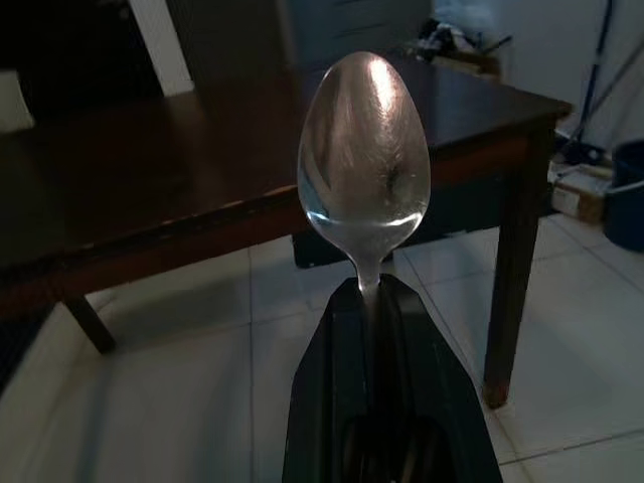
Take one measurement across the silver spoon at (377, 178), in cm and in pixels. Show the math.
True span ≈ 3.9 cm
Opposite edges: (297, 178), (430, 178)
Apparent span = 430 - 297 = 133 px
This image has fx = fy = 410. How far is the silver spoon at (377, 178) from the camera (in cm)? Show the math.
Distance = focal length × true span / apparent span = 410 × 3.9 / 133 = 12.0 cm
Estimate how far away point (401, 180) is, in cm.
11.4
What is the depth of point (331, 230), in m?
0.12
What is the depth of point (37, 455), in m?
0.97
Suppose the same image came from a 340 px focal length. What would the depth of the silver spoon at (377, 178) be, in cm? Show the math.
Distance = focal length × true span / apparent span = 340 × 3.9 / 133 = 10.0 cm
